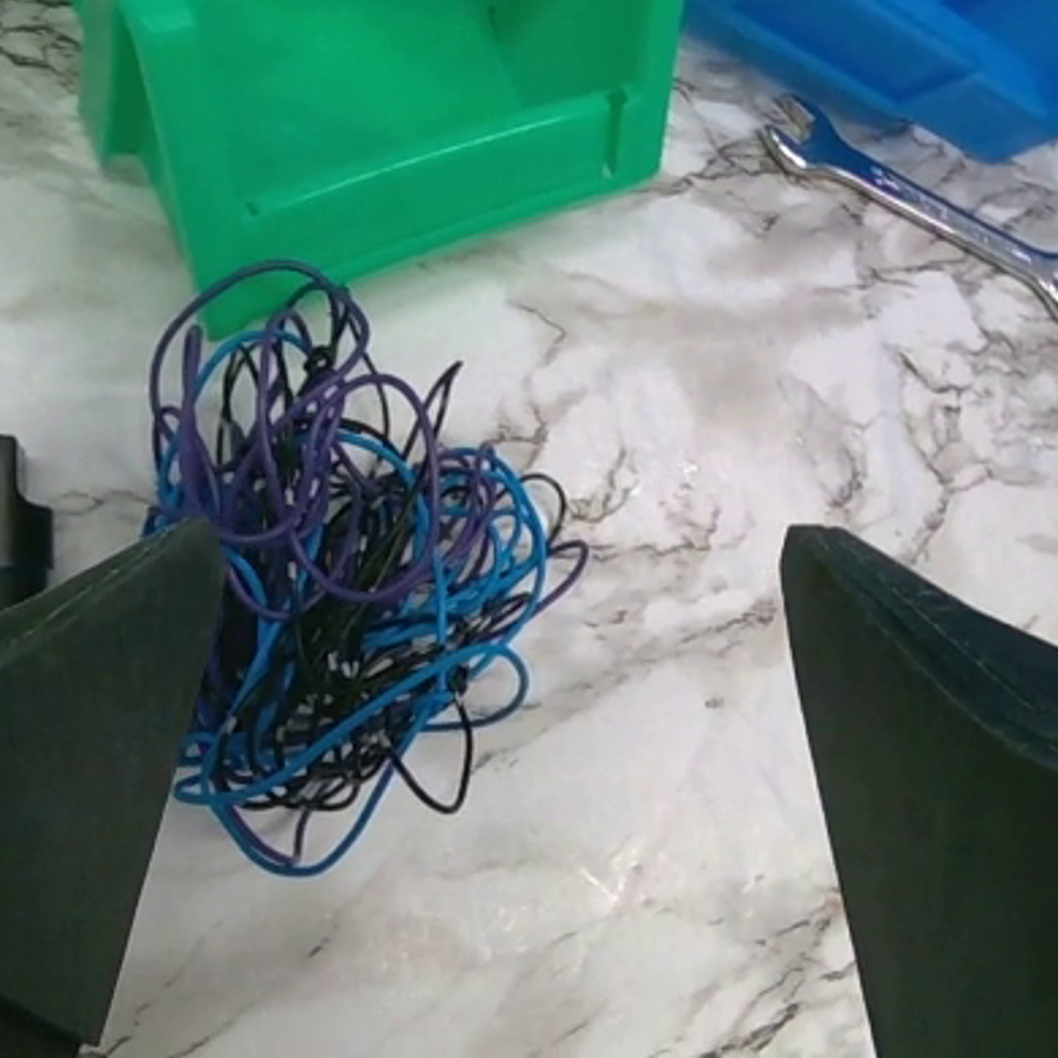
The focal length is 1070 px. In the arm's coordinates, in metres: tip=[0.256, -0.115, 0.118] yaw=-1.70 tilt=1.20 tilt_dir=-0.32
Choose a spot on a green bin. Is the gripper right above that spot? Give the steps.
Green bin: at (356, 1)
Where the gripper would land: (386, 597)
Offset right in the image ≈ -0.003 m
Offset up in the image ≈ 0.158 m
Image right, in the arm's axes = (cos(yaw), sin(yaw)) = (cos(-1.70), sin(-1.70)) = (-0.129, -0.992)
Image up, in the arm's axes = (-sin(yaw), cos(yaw)) = (0.992, -0.129)
Move = offset right · image right + offset up · image up = -0.003 · (-0.129, -0.992) + 0.158 · (0.992, -0.129) = (0.157, -0.017) m
New position = tip + move = (0.256, -0.115) + (0.157, -0.017) = (0.413, -0.132) m
Length of the move = √(0.157² + (-0.017)²) = 0.158 m
Lined up (within 0.02 m)? 0.158 ≥ 0.02, so no
